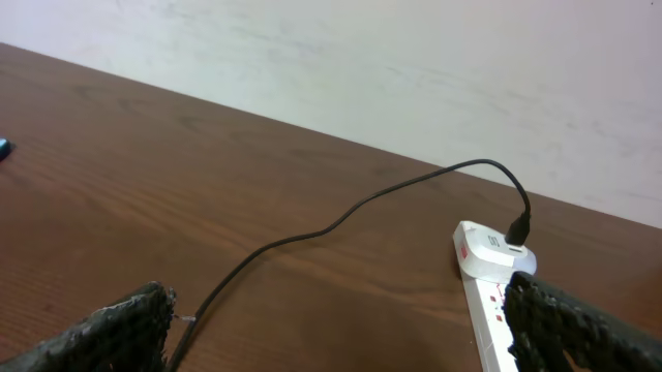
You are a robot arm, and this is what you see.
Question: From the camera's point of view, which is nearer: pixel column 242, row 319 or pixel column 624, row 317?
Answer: pixel column 242, row 319

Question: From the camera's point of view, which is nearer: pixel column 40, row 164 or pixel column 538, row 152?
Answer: pixel column 40, row 164

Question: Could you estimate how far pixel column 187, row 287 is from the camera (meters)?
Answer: 0.285

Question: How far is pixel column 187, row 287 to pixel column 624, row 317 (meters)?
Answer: 0.456

